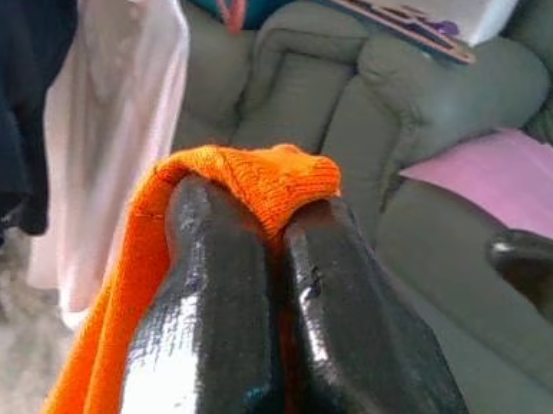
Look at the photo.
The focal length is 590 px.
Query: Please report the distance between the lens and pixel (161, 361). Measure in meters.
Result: It's roughly 0.060 meters from the lens.
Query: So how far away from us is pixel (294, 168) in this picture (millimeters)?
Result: Roughly 87 millimeters.
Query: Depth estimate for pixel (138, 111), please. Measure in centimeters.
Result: Somewhere near 56.2 centimeters.
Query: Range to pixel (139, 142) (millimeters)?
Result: The depth is 577 millimeters.
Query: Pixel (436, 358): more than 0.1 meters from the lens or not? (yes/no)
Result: No.
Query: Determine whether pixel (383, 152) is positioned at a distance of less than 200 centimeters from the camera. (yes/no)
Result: Yes.
